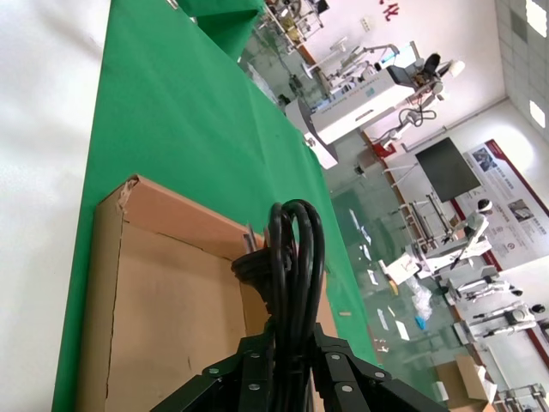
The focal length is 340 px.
Please verify whether the lens is less than 1 ft from the point at x=117, y=224.
Answer: Yes
how far is it the point at x=405, y=39 to the point at x=465, y=295
Answer: 14.0 ft
Give the depth of the point at x=450, y=371 relative to the camera.
Answer: 11.6 ft
camera to the point at x=340, y=101 distance pls
Answer: 9.7 ft
Determine whether the point at x=21, y=27 is positioned at a distance of less than 2 ft from the camera.
Answer: Yes
depth check: the point at x=405, y=39 beyond the point at x=465, y=295?
Answer: No
